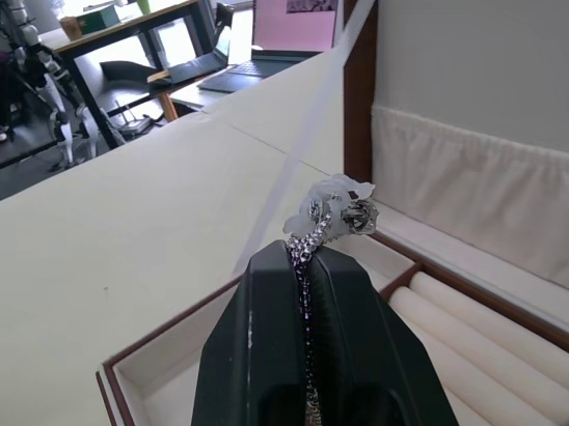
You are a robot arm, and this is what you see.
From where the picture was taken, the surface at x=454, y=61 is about 0.187 m away.
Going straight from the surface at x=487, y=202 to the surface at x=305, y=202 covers 0.127 m.
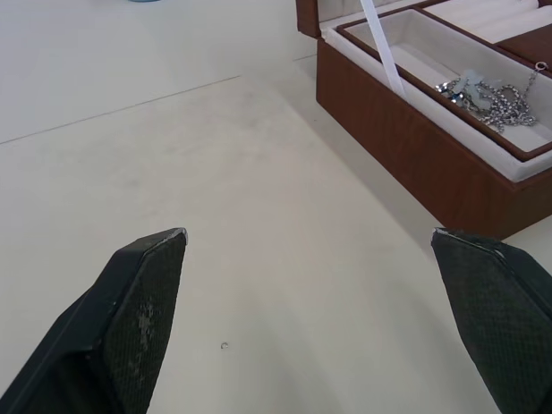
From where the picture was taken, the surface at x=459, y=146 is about 0.167 m away.
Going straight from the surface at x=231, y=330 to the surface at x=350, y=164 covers 0.130 m.
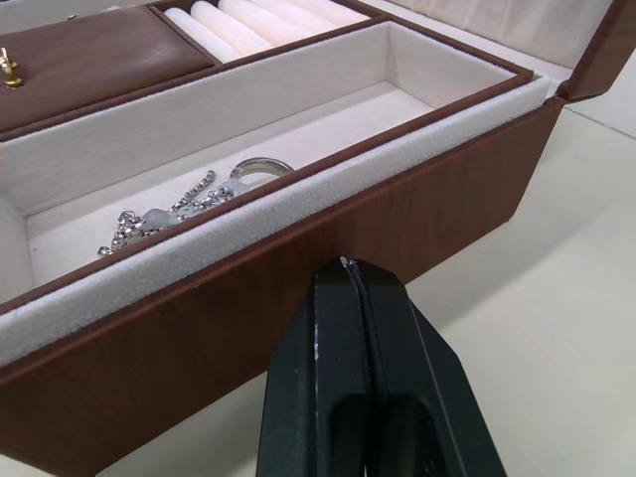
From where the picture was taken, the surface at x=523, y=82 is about 0.117 m away.
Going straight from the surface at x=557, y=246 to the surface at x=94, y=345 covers 0.149 m.
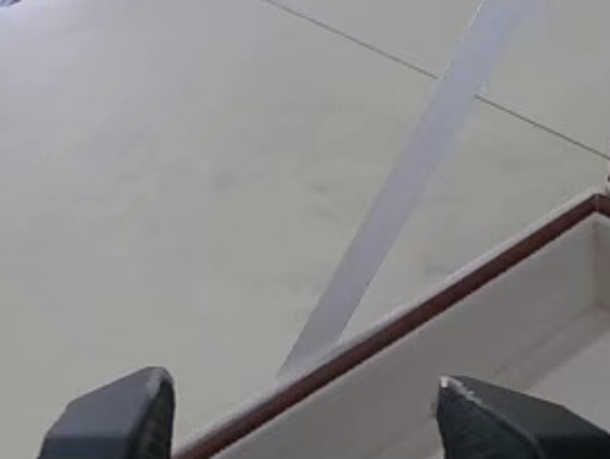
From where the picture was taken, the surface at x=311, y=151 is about 0.329 m away.
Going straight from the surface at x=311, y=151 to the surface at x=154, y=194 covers 0.060 m.
